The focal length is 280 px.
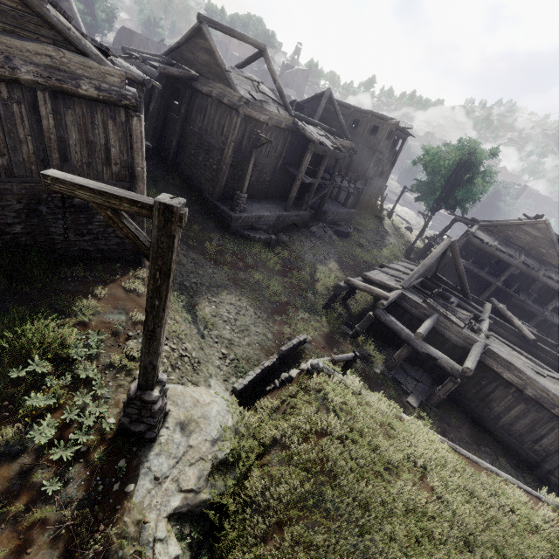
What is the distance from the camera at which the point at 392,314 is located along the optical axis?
1602cm

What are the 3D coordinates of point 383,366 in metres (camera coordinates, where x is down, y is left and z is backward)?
(4.44, -5.33, -14.27)

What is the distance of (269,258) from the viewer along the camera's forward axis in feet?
57.1

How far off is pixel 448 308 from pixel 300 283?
8734 mm

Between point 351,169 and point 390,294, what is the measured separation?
21803mm

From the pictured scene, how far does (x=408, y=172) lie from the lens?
75938 millimetres

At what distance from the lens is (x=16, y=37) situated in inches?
227

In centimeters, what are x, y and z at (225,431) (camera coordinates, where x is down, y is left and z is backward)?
(340, 120, -623)

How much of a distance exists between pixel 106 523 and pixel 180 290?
8.68m

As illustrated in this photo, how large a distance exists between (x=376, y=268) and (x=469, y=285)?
16761mm

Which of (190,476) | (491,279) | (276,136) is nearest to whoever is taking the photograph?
(190,476)

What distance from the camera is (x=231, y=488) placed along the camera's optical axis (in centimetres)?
552

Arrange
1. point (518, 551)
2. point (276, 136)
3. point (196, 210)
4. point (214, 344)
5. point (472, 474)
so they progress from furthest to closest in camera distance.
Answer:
1. point (276, 136)
2. point (196, 210)
3. point (214, 344)
4. point (472, 474)
5. point (518, 551)

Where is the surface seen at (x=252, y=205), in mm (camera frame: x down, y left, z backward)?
(-5248, 1894, -19875)

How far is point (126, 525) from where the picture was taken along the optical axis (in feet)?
14.7

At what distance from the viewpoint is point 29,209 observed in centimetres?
743

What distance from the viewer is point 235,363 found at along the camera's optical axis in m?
10.6

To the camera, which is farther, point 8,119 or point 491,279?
point 491,279

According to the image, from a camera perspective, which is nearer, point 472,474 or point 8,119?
point 8,119

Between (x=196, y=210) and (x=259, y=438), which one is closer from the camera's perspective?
(x=259, y=438)

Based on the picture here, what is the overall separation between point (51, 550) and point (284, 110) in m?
21.7

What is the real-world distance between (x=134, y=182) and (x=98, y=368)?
5.62 metres

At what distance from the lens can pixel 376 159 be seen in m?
30.4
